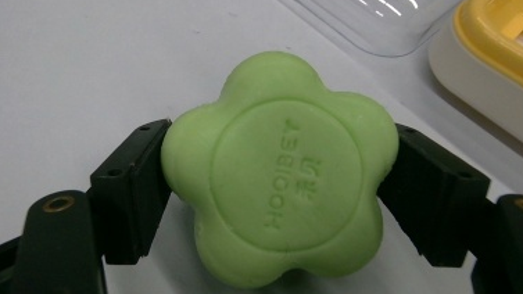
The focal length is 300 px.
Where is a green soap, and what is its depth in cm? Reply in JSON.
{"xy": [278, 154], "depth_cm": 6.8}
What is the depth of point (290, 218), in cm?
7.0
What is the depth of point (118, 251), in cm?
6.8
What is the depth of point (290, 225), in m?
0.07
